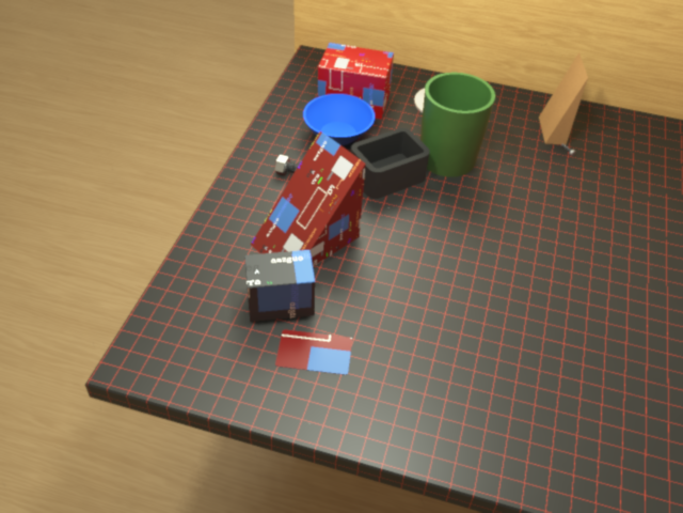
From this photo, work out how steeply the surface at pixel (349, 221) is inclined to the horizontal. About 90°
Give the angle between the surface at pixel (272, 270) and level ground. About 0°
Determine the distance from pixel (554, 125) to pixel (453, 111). About 23 centimeters
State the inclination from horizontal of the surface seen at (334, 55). About 0°
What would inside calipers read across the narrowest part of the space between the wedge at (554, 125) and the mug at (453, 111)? About 12 centimeters
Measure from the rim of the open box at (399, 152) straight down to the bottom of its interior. About 4 centimeters
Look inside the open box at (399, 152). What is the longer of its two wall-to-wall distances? About 8 centimeters
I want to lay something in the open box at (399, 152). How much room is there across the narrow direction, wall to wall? About 6 centimeters
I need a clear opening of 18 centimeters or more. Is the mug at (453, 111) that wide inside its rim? No
